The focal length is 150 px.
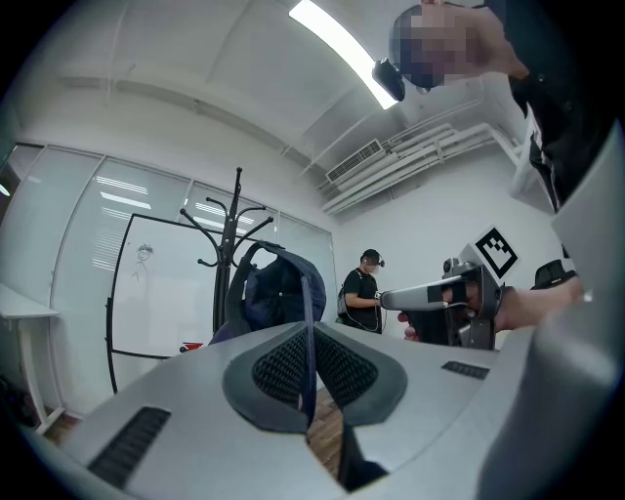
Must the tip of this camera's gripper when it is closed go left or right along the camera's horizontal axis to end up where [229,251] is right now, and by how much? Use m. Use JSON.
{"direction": "left", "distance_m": 0.316}

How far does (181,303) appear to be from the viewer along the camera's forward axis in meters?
0.83

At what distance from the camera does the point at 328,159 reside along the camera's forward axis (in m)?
2.18

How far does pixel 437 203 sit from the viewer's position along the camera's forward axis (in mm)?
1611

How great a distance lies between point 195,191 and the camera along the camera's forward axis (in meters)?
1.20

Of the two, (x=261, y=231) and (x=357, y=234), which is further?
(x=357, y=234)

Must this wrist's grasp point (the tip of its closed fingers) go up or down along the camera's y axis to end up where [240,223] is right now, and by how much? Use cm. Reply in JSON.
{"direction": "up", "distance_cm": 35.2}

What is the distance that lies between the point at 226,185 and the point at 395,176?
2.14 m

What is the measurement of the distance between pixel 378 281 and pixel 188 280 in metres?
2.16

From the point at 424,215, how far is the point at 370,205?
0.86 m

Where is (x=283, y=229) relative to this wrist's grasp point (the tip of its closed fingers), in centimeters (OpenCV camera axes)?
(-37.8, -33.6, 176.6)

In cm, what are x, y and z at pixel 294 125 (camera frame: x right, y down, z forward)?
(-24.2, -169.8, 163.6)

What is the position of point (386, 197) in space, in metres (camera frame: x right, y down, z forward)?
(1.184, -0.852, 2.149)

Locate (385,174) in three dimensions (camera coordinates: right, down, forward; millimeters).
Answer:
(995, -1047, 1766)

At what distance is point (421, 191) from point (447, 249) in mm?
909

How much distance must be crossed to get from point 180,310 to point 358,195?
2.44 metres

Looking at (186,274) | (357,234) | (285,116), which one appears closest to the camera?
(186,274)

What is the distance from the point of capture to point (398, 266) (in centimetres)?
183.6

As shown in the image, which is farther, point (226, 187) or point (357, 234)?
point (357, 234)

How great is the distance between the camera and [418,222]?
1763mm

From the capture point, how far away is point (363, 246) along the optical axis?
2238mm

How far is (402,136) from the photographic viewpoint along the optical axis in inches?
58.60

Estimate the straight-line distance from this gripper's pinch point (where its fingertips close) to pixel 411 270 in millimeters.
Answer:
2065

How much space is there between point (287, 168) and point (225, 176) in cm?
106.7

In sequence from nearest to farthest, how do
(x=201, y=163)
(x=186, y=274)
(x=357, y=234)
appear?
1. (x=186, y=274)
2. (x=201, y=163)
3. (x=357, y=234)

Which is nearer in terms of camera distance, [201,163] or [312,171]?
[201,163]

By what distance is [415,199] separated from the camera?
1829 mm
